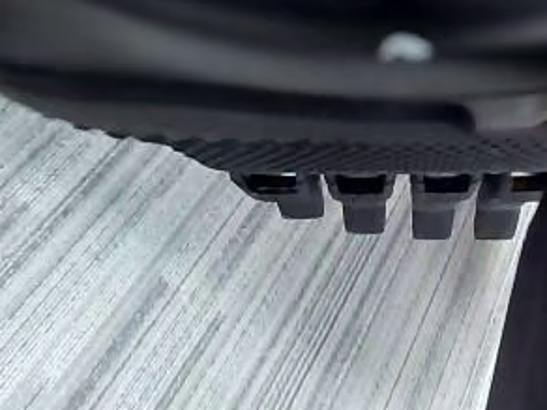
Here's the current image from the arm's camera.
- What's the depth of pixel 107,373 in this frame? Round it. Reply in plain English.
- Looking through the camera, pixel 107,373 is about 60 cm away.
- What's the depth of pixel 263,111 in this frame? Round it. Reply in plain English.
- Looking through the camera, pixel 263,111 is about 6 cm away.
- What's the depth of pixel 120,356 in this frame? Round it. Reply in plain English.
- Looking through the camera, pixel 120,356 is about 61 cm away.
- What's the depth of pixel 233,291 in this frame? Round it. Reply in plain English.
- Looking through the camera, pixel 233,291 is about 67 cm away.
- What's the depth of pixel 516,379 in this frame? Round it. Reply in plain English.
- Looking through the camera, pixel 516,379 is about 6 cm away.
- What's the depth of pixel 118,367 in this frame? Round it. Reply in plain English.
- Looking through the camera, pixel 118,367 is about 61 cm away.
